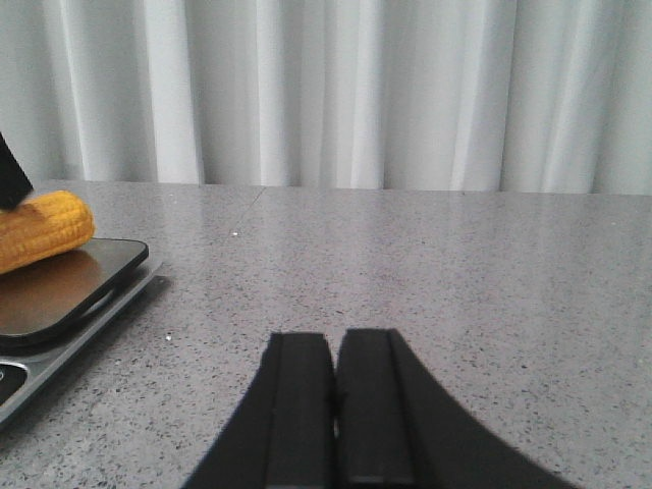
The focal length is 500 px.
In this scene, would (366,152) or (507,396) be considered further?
(366,152)

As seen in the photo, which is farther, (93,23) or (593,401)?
(93,23)

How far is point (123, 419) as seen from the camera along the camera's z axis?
0.864 ft

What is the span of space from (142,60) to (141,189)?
0.610 ft

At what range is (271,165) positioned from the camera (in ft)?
2.366

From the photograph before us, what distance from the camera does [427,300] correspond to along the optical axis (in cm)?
39.4

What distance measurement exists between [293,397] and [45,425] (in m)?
0.232

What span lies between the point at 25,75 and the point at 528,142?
2.351 ft

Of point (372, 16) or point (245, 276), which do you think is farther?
point (372, 16)

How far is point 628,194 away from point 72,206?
0.696 m

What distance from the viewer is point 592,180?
2.312 ft

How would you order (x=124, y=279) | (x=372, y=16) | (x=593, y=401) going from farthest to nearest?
(x=372, y=16)
(x=124, y=279)
(x=593, y=401)

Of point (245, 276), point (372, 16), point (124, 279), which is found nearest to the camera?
point (124, 279)

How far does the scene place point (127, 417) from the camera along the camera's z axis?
26.4 centimetres

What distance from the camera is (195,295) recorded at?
1.289 ft

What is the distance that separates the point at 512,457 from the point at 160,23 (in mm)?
712

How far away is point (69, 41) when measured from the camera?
669 mm

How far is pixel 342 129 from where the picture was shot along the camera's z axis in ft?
2.306

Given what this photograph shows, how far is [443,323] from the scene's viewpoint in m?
0.361

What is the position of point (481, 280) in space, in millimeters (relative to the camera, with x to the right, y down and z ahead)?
(135, 41, 427)

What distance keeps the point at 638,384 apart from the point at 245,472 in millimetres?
310

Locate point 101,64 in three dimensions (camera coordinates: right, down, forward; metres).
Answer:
(-0.305, -0.231, 0.696)

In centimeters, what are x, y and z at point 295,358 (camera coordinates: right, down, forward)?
(-0.5, 2.4, 9.5)
